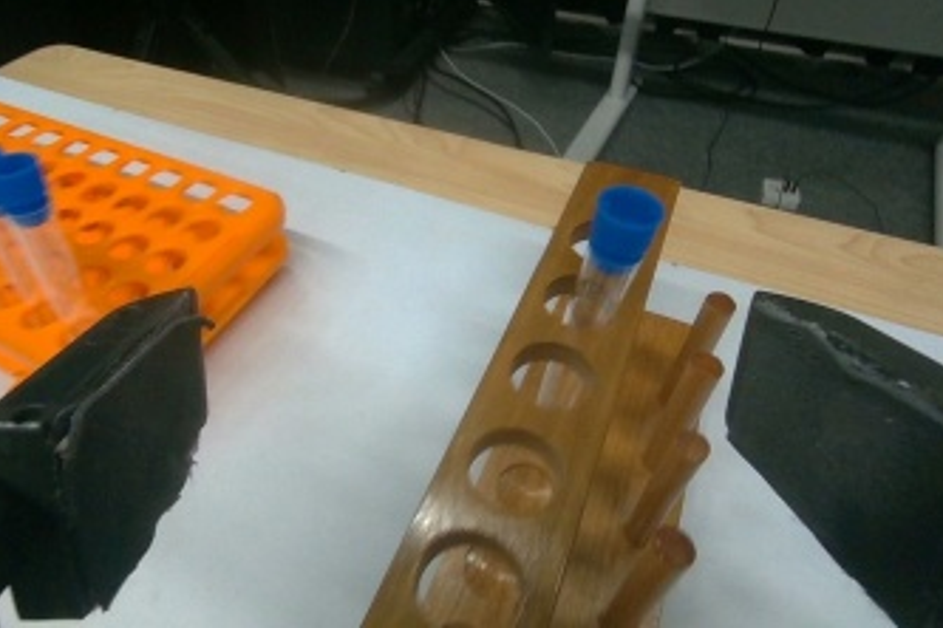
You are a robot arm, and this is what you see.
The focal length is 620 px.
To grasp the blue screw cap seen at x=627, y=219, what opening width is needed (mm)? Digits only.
15
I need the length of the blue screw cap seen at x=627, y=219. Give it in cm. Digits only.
2.1
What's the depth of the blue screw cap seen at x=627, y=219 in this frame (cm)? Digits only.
14.9
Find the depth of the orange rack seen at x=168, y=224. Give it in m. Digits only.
0.289
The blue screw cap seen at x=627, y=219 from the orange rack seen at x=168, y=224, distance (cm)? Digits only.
21.7
